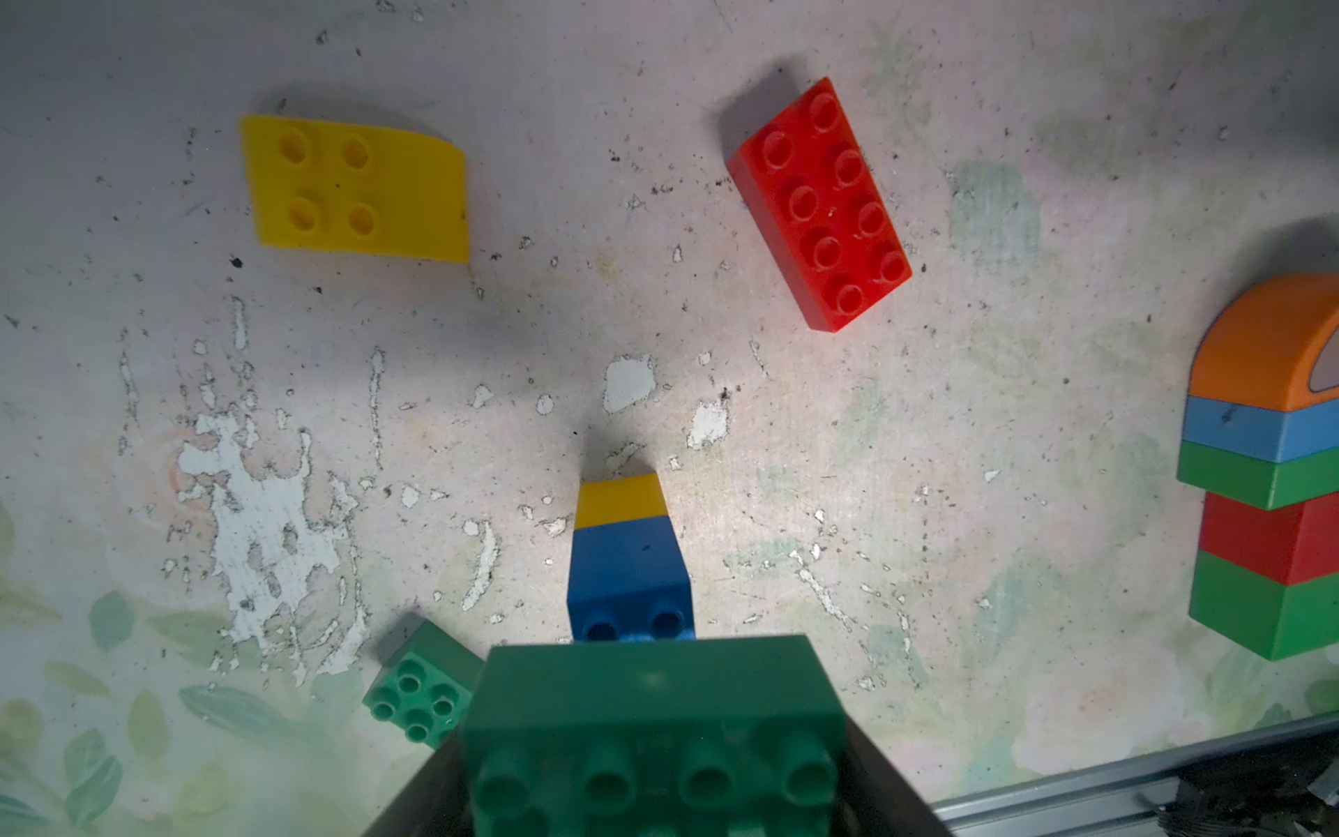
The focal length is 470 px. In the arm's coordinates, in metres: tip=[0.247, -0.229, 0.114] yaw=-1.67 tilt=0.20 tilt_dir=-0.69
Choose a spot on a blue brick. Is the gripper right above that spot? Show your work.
Blue brick: pixel (626, 572)
Spot straight below the gripper: (641, 608)
Error right in the picture ≈ -0.003 m
Error up in the picture ≈ 0.005 m
Picture right, in the arm's axes = (cos(yaw), sin(yaw)) = (cos(-1.67), sin(-1.67)) = (-0.099, -0.995)
Picture up, in the arm's axes = (-sin(yaw), cos(yaw)) = (0.995, -0.099)
Move = error right × picture right + error up × picture up = -0.003 × (-0.099, -0.995) + 0.005 × (0.995, -0.099) = (0.005, 0.002) m
Goal = tip + move = (0.247, -0.229) + (0.005, 0.002) = (0.252, -0.227) m
Distance to move = √(0.005² + 0.002²) = 0.005 m
Lined up (within 0.02 m)? 0.005 < 0.02, so yes
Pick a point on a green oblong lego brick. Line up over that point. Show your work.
Green oblong lego brick: pixel (653, 724)
Spot straight below the gripper: (641, 608)
Error right in the picture ≈ -0.003 m
Error up in the picture ≈ 0.022 m, ignoring height (the point only appears below the landing spot because of the viewpoint)
Picture right, in the arm's axes = (cos(yaw), sin(yaw)) = (cos(-1.67), sin(-1.67)) = (-0.099, -0.995)
Picture up, in the arm's axes = (-sin(yaw), cos(yaw)) = (0.995, -0.099)
Move = error right × picture right + error up × picture up = -0.003 × (-0.099, -0.995) + 0.022 × (0.995, -0.099) = (0.022, 0.001) m
Goal = tip + move = (0.247, -0.229) + (0.022, 0.001) = (0.269, -0.228) m
Distance to move = √(0.022² + 0.001²) = 0.022 m
Lined up before the move (within 0.02 m)? 0.022 ≥ 0.02, so no
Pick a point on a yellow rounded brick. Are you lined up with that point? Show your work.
Yellow rounded brick: pixel (354, 189)
Spot straight below the gripper: (641, 608)
Error right in the picture ≈ -0.080 m
Error up in the picture ≈ 0.104 m
Picture right, in the arm's axes = (cos(yaw), sin(yaw)) = (cos(-1.67), sin(-1.67)) = (-0.099, -0.995)
Picture up, in the arm's axes = (-sin(yaw), cos(yaw)) = (0.995, -0.099)
Move = error right × picture right + error up × picture up = -0.080 × (-0.099, -0.995) + 0.104 × (0.995, -0.099) = (0.111, 0.069) m
Goal = tip + move = (0.247, -0.229) + (0.111, 0.069) = (0.358, -0.160) m
Distance to move = √(0.111² + 0.069²) = 0.131 m
Lined up (within 0.02 m)? 0.131 ≥ 0.02, so no
